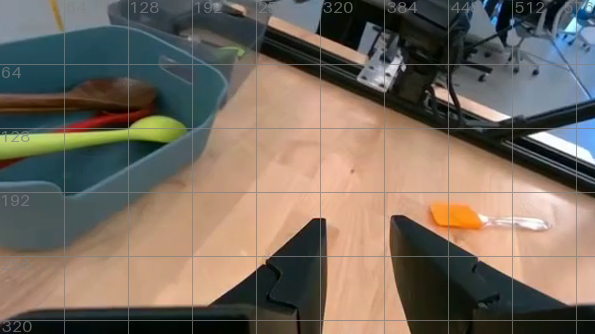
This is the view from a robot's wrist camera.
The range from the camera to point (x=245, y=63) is 46.7 centimeters.
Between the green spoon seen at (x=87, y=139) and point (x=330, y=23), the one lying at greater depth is point (x=330, y=23).
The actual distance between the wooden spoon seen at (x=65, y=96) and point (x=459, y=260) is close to 32.1 centimeters.
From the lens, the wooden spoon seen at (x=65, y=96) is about 29.5 centimeters away.
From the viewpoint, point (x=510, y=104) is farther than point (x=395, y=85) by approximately 242.4 centimeters.
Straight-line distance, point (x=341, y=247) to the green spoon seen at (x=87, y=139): 21.8 centimeters.
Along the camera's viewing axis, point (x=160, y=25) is 49.3 centimeters out.
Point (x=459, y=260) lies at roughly 7.2 centimeters from the camera.
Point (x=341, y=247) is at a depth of 31.6 centimeters.
